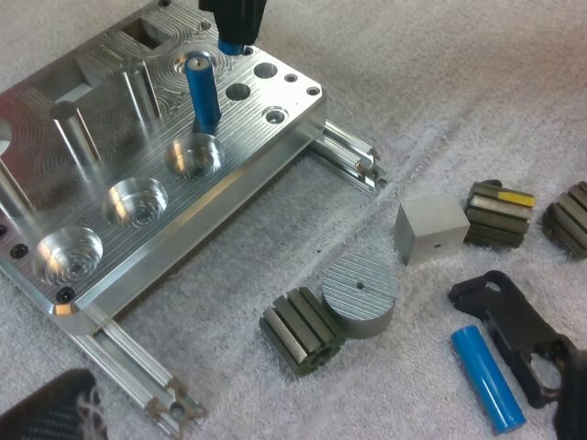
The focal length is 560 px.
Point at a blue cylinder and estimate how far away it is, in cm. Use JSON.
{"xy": [500, 403], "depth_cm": 32.5}
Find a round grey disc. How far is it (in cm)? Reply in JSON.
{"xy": [359, 286], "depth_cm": 34.9}
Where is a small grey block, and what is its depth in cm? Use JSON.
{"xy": [433, 225], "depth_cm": 36.5}
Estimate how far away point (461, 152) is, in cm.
44.6
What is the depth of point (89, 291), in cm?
31.6
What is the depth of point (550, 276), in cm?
38.5
